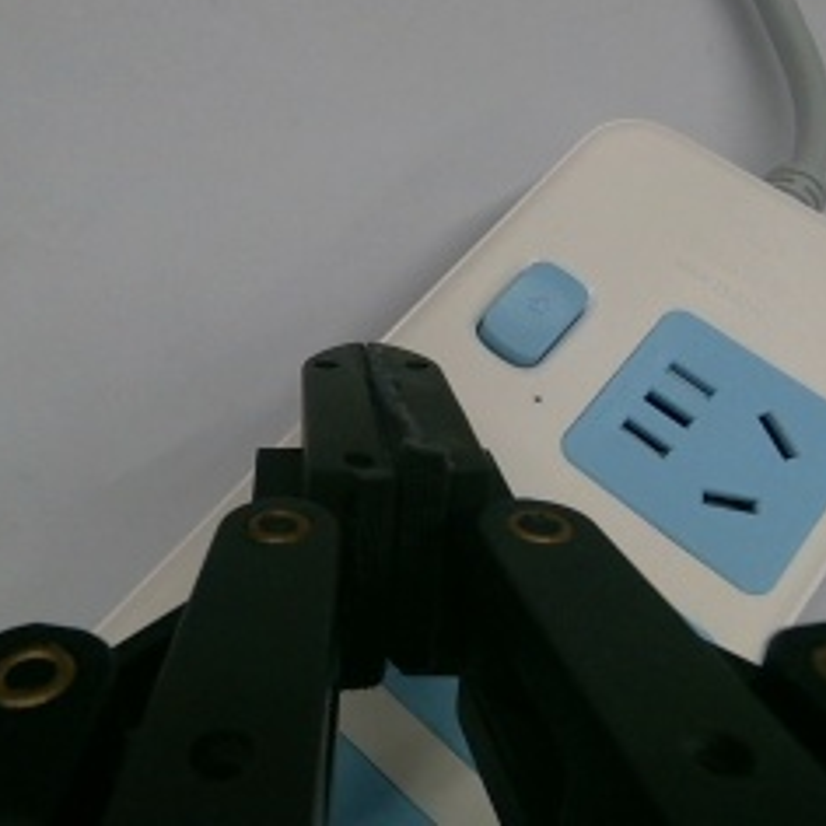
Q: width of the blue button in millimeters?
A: 12 mm
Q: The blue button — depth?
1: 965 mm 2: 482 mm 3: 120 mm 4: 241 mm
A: 3
